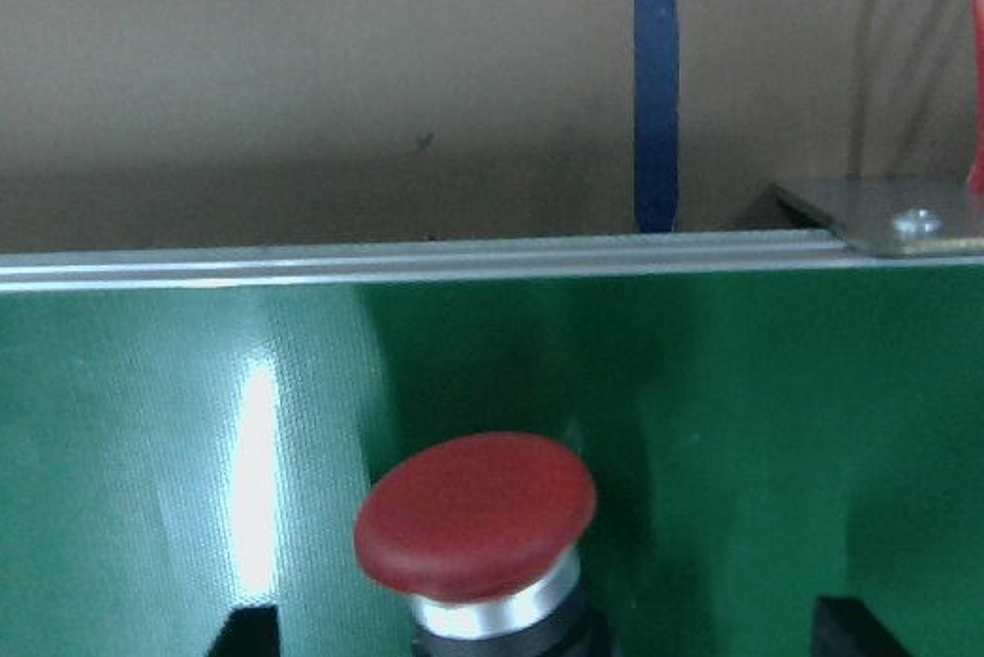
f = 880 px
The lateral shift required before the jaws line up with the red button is 0.5 inches left.
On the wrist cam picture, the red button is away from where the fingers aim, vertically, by 1.1 inches up.
